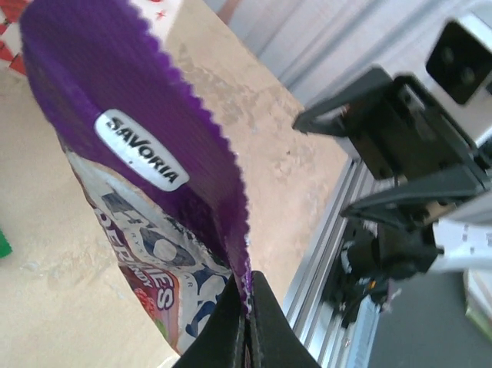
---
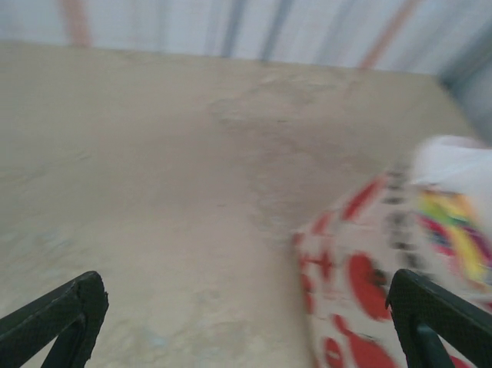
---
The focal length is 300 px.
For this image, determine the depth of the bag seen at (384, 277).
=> 220 mm
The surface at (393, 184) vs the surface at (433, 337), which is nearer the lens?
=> The surface at (433, 337)
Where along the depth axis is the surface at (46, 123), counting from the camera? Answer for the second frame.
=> 431 mm
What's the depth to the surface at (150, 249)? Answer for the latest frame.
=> 382 mm
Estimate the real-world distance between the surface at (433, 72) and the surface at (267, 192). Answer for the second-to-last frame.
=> 323 mm
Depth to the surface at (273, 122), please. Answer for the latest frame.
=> 554 mm
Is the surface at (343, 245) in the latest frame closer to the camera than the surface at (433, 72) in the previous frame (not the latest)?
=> No
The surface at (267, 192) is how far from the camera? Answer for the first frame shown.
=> 492 mm
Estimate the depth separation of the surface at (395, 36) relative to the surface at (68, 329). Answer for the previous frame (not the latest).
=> 283 mm
